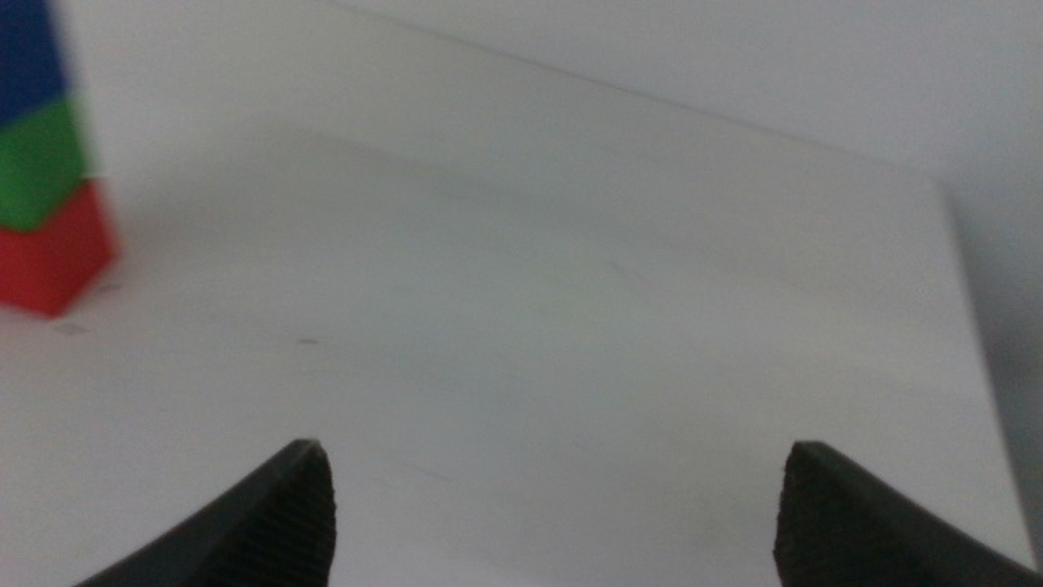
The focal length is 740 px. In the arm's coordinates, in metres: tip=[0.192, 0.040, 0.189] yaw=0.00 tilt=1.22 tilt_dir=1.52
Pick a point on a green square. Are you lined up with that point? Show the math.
Green square: at (41, 154)
Going straight down, the gripper lands: below the picture
Gap right in the picture ≈ -0.206 m
Gap up in the picture ≈ 0.213 m
Picture right, in the arm's axes = (cos(yaw), sin(yaw)) = (cos(0.00), sin(0.00)) = (1.000, 0.000)
Picture up, in the arm's axes = (-sin(yaw), cos(yaw)) = (0.000, 1.000)
Move = gap right × picture right + gap up × picture up = -0.206 × (1.000, 0.000) + 0.213 × (0.000, 1.000) = (-0.206, 0.213) m
New position = tip + move = (0.192, 0.040) + (-0.206, 0.213) = (-0.014, 0.253) m
Distance to move = √((-0.206)² + 0.213²) = 0.296 m
Lined up (within 0.02 m)? 0.296 ≥ 0.02, so no
